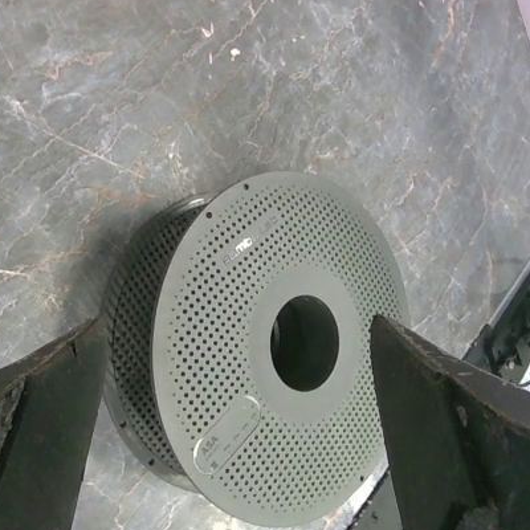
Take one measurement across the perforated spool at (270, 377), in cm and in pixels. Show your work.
Real size ≈ 19.0 cm
Opposite edges: (245, 519), (307, 177)
Size in the image = √((307 − 245)² + (519 − 177)²) = 348 px
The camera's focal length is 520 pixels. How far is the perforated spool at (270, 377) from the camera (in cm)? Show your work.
Depth = focal length × real size / size in the image = 520 × 19.0 / 348 = 28.4 cm
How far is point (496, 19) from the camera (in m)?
0.624
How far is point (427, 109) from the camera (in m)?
0.515
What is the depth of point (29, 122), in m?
0.275
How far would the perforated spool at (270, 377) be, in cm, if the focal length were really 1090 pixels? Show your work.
Depth = focal length × real size / size in the image = 1090 × 19.0 / 348 = 59.5 cm
